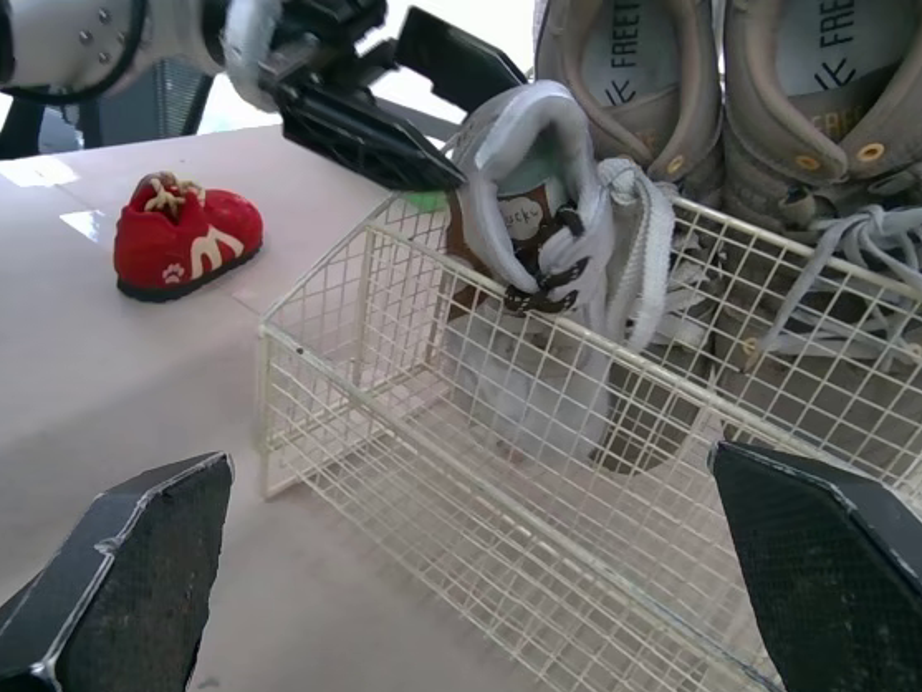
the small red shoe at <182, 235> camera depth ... 0.452 m
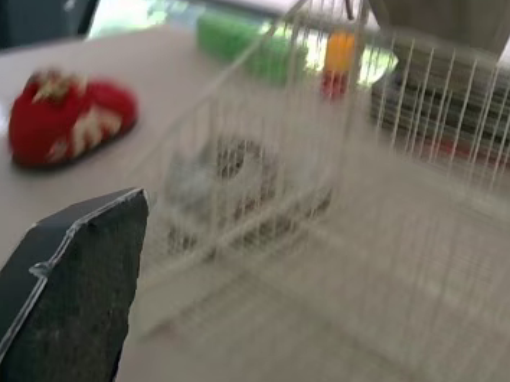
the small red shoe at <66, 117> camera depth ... 0.464 m
